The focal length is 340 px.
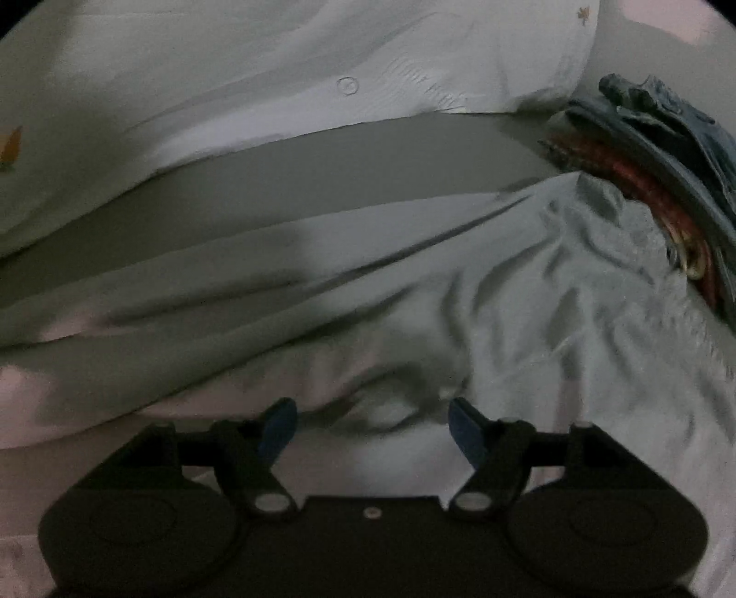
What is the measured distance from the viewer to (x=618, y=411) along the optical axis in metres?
0.170

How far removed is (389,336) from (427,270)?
0.200 ft

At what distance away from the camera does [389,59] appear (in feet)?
1.131

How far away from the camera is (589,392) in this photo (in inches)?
7.09

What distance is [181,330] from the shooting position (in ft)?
0.681

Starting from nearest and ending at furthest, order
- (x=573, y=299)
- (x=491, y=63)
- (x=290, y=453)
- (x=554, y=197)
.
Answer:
(x=290, y=453) < (x=573, y=299) < (x=554, y=197) < (x=491, y=63)

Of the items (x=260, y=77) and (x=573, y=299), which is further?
(x=260, y=77)

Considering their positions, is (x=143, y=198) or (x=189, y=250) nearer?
(x=189, y=250)

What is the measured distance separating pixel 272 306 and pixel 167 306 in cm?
8.5

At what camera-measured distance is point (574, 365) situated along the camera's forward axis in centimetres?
19.1

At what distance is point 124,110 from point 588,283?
507 mm

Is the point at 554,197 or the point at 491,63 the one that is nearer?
the point at 554,197

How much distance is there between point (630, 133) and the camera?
0.241 m

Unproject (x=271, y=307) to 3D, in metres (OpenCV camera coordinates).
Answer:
(-0.069, -0.008, 0.220)

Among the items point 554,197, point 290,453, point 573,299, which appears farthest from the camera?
point 554,197

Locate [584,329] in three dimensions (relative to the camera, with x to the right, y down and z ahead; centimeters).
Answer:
(14.7, 0.7, 20.6)

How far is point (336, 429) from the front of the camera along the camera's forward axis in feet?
0.570

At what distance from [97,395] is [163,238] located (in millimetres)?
163

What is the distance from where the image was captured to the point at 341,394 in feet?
0.605

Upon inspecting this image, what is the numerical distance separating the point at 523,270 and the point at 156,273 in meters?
0.291

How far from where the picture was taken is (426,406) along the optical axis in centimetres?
18.1

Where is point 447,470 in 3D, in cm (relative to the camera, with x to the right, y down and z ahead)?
(3.8, 7.8, 16.1)

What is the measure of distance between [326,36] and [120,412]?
0.433 metres
